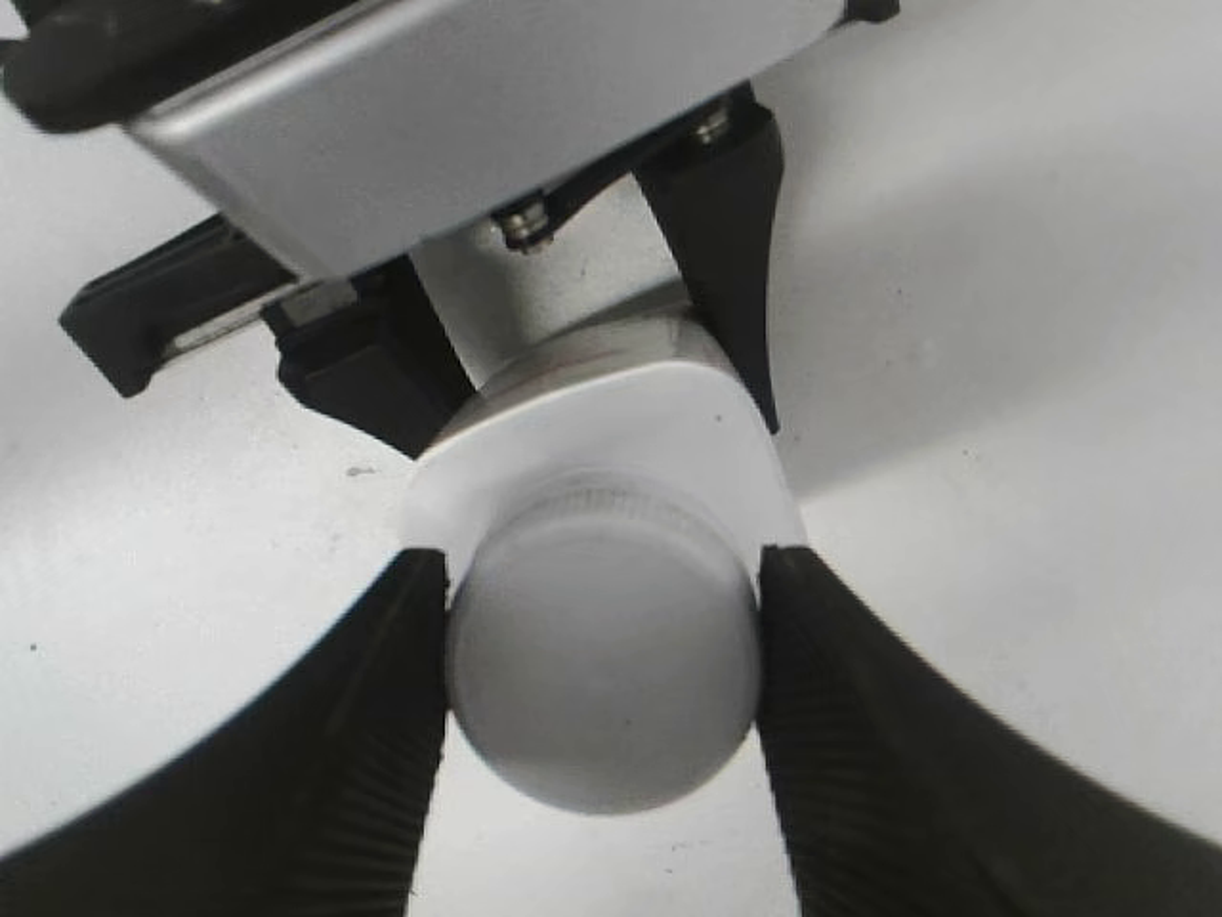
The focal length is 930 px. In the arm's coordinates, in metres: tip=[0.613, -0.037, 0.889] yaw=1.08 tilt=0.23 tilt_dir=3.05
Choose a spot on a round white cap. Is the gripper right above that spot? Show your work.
Round white cap: at (602, 660)
Where the gripper would land: (606, 620)
Error right in the image ≈ 0.001 m
Error up in the image ≈ 0.003 m
Image right, in the arm's axes = (cos(yaw), sin(yaw)) = (cos(1.08), sin(1.08)) = (0.471, 0.882)
Image up, in the arm's axes = (-sin(yaw), cos(yaw)) = (-0.882, 0.471)
Move = error right × image right + error up × image up = 0.001 × (0.471, 0.882) + 0.003 × (-0.882, 0.471) = (-0.002, 0.002) m
Goal = tip + move = (0.613, -0.037) + (-0.002, 0.002) = (0.611, -0.035) m
Distance to move = √((-0.002)² + 0.002²) = 0.003 m
Lined up (within 0.02 m)? 0.003 < 0.02, so yes
